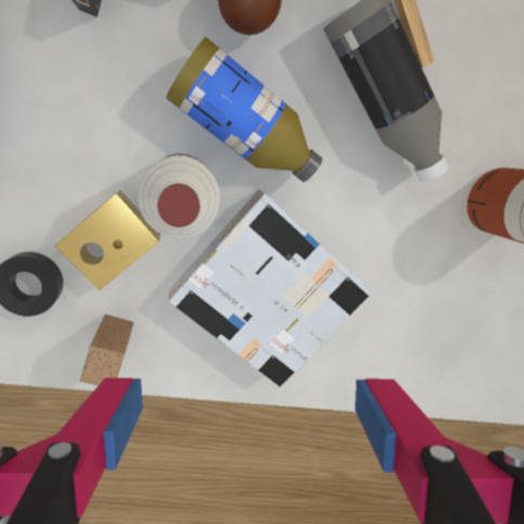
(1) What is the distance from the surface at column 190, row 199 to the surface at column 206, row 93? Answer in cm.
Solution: 11.9
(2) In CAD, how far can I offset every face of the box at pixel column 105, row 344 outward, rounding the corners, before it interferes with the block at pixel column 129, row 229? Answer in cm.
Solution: 3.7
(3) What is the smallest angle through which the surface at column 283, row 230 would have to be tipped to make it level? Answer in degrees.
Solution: 0
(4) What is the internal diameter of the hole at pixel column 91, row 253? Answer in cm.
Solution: 2.3
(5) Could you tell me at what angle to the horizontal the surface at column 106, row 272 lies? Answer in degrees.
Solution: 0
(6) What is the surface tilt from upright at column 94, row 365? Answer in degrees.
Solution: 90
